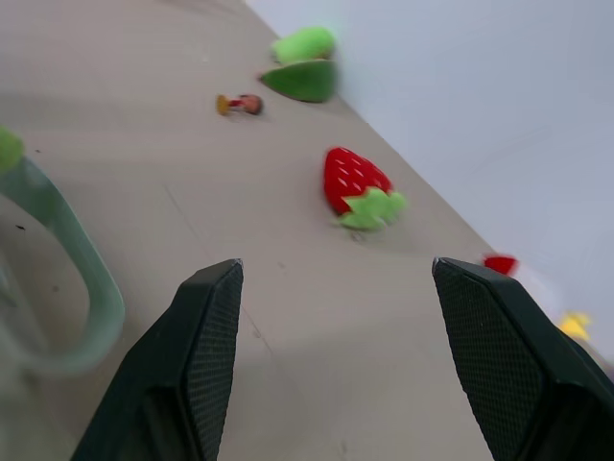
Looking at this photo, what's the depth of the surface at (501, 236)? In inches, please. 20.7in
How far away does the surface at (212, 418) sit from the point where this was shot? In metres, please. 0.070m
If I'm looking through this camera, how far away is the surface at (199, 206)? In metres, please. 0.348m
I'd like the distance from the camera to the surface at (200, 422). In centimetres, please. 6.4cm
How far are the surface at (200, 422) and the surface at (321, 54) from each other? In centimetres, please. 67.7cm
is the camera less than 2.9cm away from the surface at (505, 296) nope
